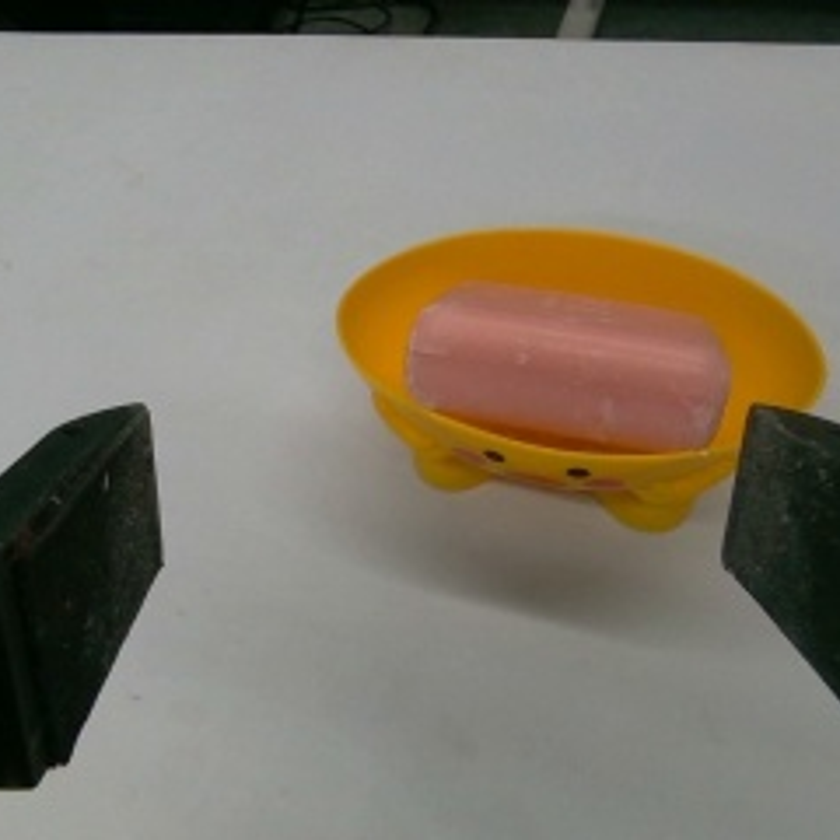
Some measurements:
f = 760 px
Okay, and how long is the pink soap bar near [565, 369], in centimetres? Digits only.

7.5

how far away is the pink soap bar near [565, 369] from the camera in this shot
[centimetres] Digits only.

17.9

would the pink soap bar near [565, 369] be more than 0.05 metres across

No

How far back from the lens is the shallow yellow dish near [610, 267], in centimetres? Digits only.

22.2

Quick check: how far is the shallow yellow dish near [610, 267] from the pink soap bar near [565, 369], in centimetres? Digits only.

5.9

